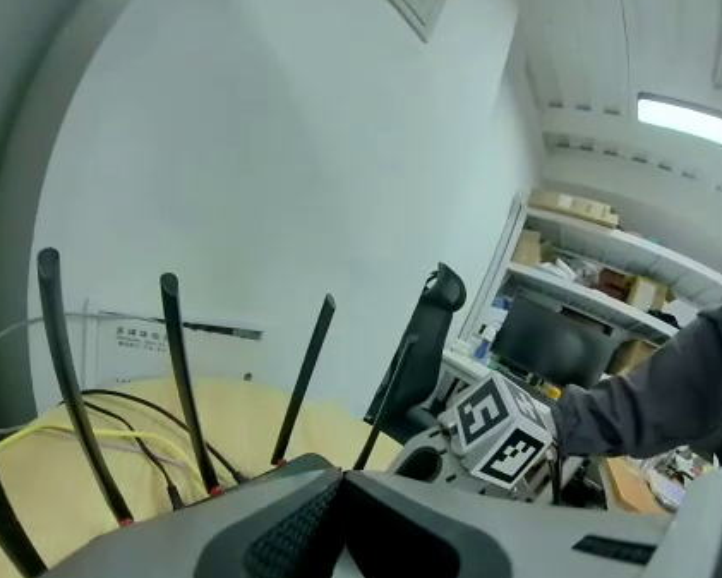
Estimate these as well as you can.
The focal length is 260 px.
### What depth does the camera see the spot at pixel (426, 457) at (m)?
Around 0.257 m

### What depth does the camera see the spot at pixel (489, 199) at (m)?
Around 1.533 m

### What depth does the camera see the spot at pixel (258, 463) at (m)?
Around 0.258 m

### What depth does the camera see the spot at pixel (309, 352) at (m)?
Around 0.232 m

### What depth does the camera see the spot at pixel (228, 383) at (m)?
Around 0.408 m

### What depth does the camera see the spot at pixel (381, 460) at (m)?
Around 0.351 m

